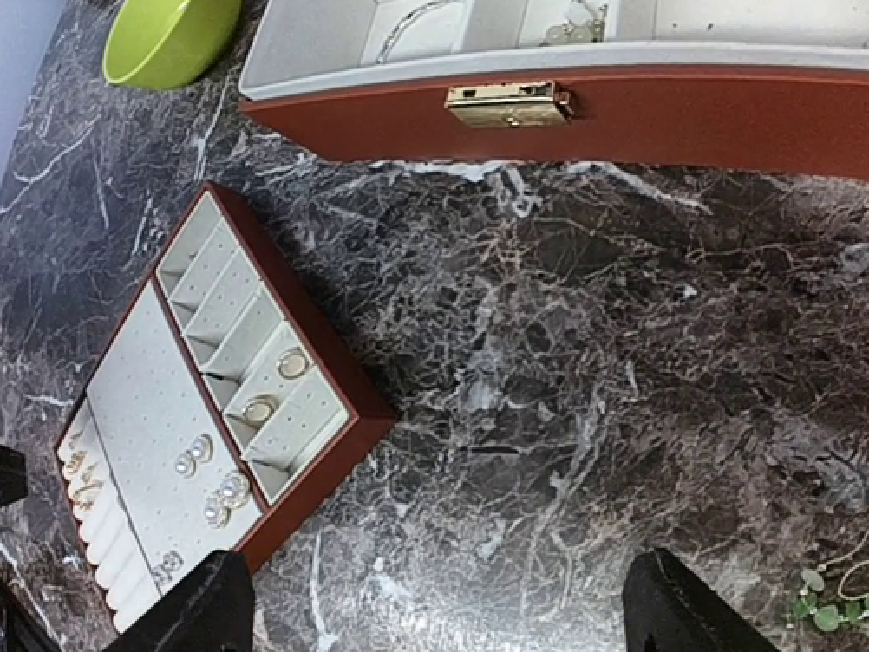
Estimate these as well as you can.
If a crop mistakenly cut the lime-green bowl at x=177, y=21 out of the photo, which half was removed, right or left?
left
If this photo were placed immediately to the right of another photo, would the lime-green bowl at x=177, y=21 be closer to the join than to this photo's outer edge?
yes
